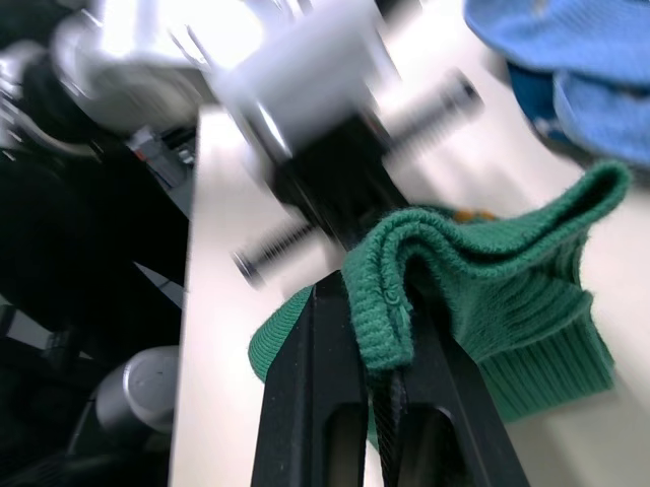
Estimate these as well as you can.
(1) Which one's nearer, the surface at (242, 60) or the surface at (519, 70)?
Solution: surface at (242, 60)
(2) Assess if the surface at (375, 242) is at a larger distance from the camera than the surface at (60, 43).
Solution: Nope.
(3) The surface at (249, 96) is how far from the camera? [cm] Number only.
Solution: 11.7
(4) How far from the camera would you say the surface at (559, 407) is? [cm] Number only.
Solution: 13.6
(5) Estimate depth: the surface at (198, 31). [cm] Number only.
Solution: 14.2
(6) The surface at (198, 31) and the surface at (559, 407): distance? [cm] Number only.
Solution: 18.4
